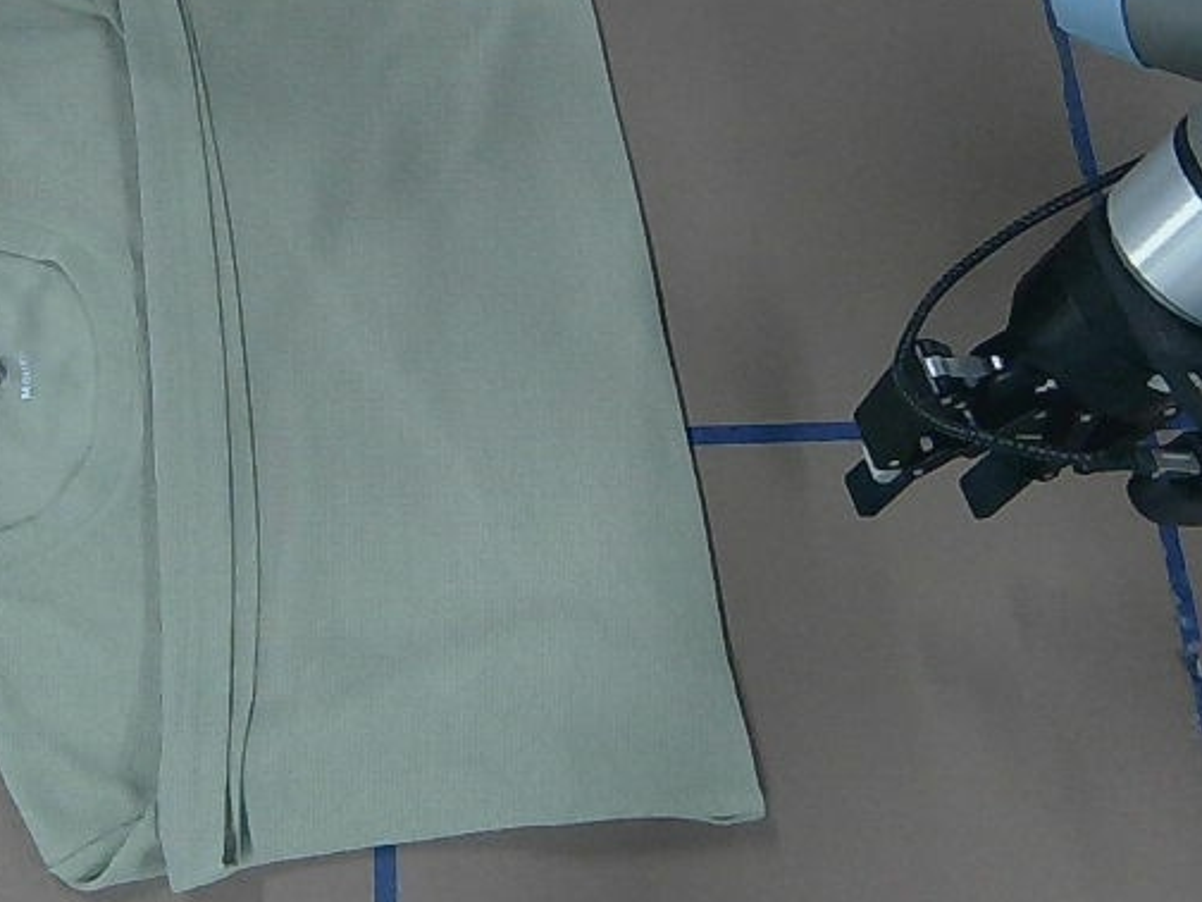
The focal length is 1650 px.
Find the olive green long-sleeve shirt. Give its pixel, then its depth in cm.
(308, 445), 82.5 cm
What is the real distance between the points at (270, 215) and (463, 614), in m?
0.24
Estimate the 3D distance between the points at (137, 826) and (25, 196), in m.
0.33
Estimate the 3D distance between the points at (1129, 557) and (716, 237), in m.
0.26
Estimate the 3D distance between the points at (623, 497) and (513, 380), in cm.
8.1
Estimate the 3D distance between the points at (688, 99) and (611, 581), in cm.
27.8
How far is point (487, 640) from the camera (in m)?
0.79
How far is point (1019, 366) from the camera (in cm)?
65.4
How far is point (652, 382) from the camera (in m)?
0.84
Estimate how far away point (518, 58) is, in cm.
91.5
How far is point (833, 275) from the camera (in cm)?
88.5
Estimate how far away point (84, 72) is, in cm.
91.3
